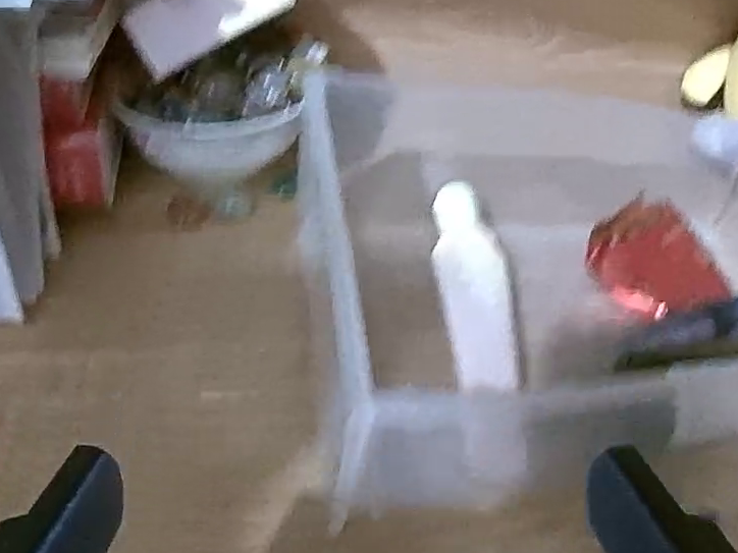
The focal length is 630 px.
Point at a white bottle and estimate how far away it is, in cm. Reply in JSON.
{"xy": [471, 270], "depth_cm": 25.9}
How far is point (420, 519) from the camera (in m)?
0.201
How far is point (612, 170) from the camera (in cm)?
30.0
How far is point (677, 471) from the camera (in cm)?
21.8
